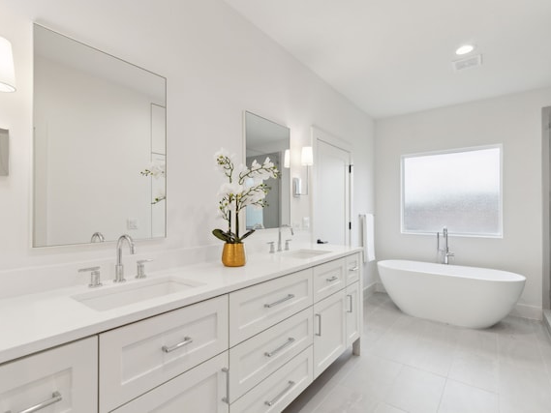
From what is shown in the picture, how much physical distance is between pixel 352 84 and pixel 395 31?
1.00 meters

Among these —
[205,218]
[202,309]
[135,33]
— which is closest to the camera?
[202,309]

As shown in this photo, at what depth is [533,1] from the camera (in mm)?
2113

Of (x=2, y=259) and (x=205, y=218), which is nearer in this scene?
(x=2, y=259)

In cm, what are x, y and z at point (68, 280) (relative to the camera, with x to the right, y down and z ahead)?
(-89, 31, 122)

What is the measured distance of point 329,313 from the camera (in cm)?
208

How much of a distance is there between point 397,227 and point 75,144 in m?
4.28

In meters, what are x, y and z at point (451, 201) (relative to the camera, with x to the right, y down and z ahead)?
(2.42, -0.07, 4.21)

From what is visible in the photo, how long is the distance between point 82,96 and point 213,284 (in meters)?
1.05

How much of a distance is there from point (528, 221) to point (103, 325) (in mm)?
4492

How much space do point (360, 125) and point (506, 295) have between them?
2.59 m

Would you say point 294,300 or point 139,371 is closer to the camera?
point 139,371

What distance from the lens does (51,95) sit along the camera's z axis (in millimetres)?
1208

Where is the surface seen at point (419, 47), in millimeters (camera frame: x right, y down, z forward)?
(1271, -1407, 2687)

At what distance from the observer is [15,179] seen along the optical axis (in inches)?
43.7

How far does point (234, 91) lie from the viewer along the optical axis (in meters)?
2.15

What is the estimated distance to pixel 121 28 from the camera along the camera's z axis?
1.46m

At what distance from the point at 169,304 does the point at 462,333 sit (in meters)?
3.19

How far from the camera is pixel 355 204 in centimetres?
405

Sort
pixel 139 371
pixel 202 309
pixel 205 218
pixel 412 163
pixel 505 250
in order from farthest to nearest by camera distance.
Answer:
pixel 412 163 → pixel 505 250 → pixel 205 218 → pixel 202 309 → pixel 139 371

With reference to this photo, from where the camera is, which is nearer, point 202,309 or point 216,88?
point 202,309

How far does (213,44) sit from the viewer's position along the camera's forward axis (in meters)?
1.97

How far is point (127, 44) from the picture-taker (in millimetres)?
1491
